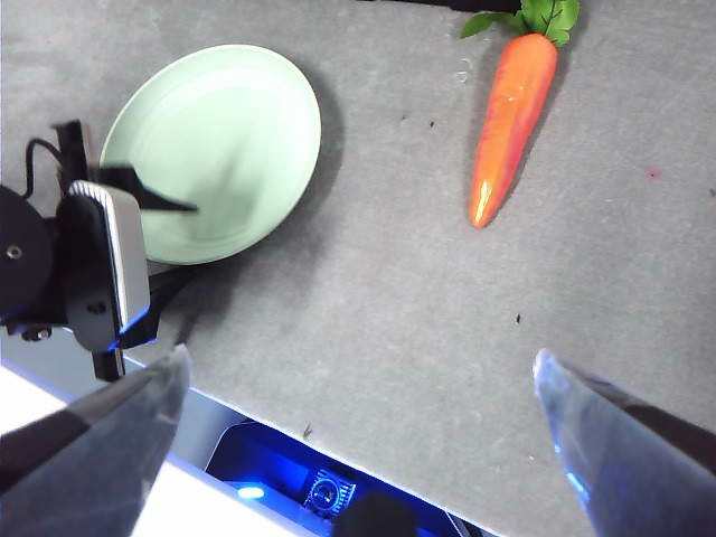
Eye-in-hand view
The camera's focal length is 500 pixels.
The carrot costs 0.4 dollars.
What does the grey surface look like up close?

It is mottled grey with a few small dark specks and marks.

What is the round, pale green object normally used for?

It is normally used for serving or holding food.

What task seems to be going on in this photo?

A robot arm or gripper seems to be handling a plate, with a carrot lying nearby.

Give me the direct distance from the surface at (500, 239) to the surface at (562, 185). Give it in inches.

~2.2 inches

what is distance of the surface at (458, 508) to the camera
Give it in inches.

~12.1 inches

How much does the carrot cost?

0.4 dollars

